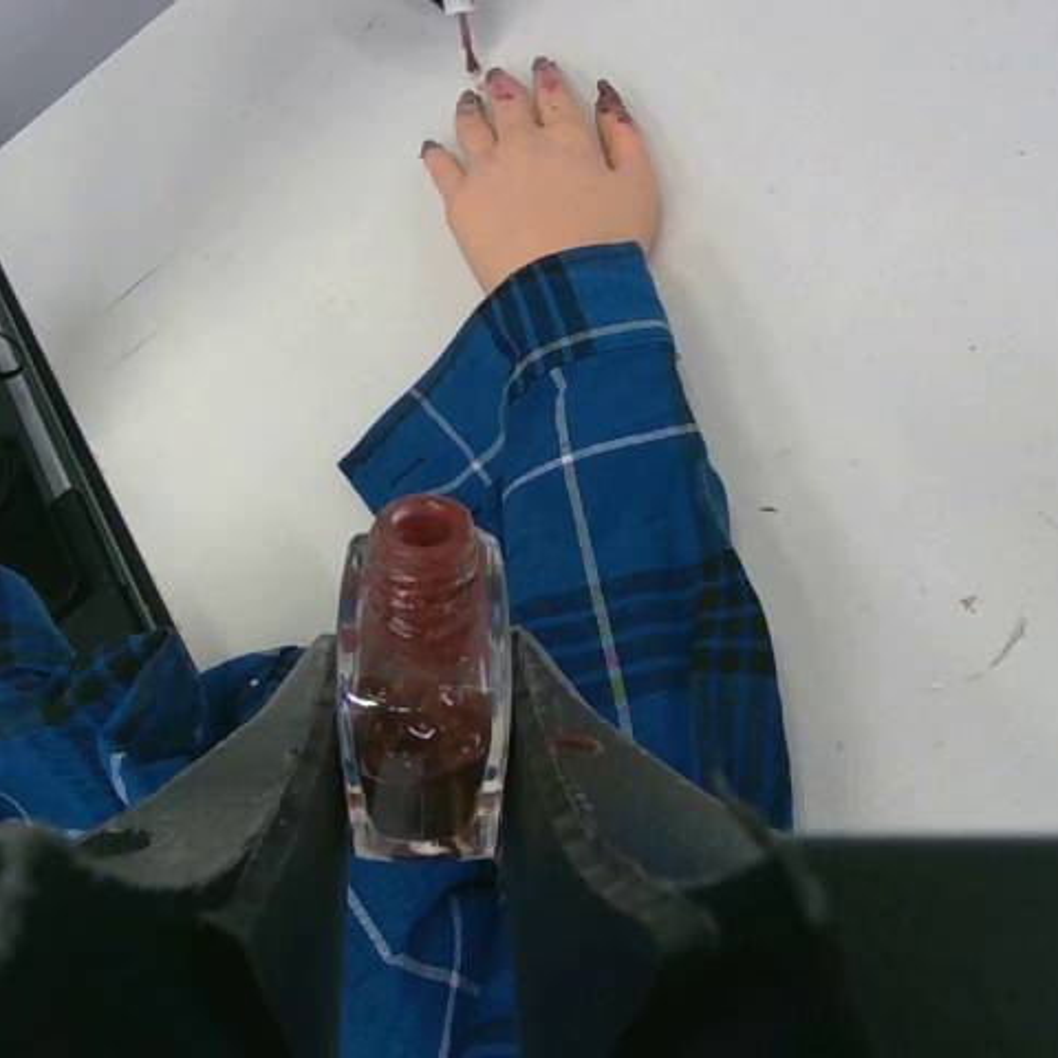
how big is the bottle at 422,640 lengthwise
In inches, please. 1.8 in
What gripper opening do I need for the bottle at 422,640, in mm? 20 mm
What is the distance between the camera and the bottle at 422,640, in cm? 10.9 cm
